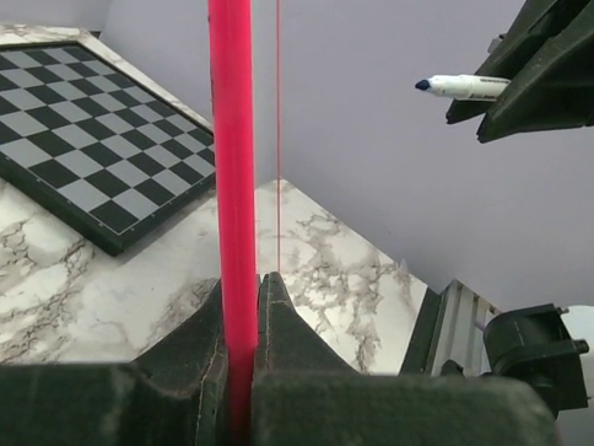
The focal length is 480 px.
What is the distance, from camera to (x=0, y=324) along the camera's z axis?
31.8 cm

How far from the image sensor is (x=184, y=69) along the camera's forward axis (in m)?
0.807

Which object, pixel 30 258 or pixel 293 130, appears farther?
pixel 293 130

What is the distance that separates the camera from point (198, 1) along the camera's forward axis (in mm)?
770

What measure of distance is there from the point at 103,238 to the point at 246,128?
14.79 inches

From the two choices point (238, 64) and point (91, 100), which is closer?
point (238, 64)

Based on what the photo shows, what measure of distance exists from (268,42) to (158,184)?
1.136 ft

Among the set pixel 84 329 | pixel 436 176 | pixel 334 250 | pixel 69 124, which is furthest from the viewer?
pixel 436 176

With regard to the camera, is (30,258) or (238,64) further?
(30,258)

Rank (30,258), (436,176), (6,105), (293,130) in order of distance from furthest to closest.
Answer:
(293,130)
(436,176)
(6,105)
(30,258)

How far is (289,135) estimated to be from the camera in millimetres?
775

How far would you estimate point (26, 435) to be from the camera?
3.0cm

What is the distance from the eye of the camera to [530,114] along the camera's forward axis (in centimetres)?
23.3

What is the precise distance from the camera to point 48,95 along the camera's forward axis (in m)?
0.535

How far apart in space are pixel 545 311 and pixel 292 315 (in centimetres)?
39.9

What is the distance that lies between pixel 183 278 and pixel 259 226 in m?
0.165

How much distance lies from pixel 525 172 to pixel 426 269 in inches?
7.96

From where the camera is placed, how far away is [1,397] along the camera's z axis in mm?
32

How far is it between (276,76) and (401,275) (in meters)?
0.358

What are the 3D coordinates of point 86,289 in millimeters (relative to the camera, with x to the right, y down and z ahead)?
(-171, 54, 380)

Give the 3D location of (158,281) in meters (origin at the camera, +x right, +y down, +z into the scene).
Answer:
(-0.125, 0.053, 0.429)

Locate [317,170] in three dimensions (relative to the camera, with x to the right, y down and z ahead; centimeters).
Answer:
(3.2, -8.5, 77.5)

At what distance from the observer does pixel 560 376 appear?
0.396 meters
